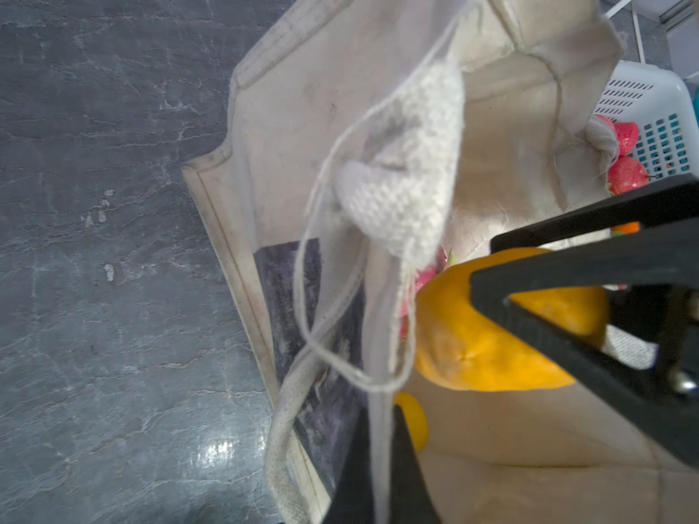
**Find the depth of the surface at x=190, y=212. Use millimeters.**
Looks like 303 millimeters.

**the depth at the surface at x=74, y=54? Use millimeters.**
Around 293 millimeters.

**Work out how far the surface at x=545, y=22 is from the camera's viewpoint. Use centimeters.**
Roughly 11 centimeters.

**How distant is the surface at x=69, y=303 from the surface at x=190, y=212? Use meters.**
Just about 0.12 meters.

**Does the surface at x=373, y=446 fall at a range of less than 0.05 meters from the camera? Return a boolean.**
False

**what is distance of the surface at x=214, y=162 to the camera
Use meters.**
0.31 meters from the camera.

